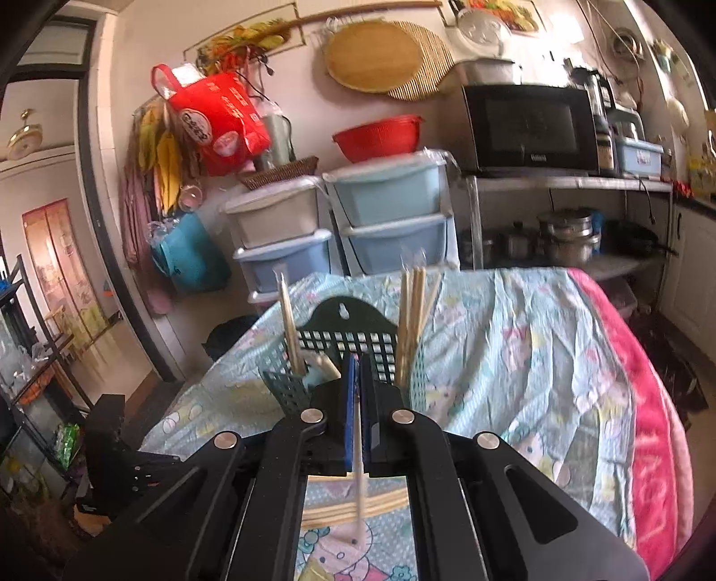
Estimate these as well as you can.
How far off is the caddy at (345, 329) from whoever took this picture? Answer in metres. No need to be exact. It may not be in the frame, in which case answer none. 0.31
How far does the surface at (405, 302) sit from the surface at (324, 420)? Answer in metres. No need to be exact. 0.19
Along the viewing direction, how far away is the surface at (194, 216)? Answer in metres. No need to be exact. 1.01
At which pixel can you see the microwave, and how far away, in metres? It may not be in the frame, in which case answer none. (533, 128), 0.53 m
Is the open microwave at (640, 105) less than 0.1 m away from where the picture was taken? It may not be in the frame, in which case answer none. none
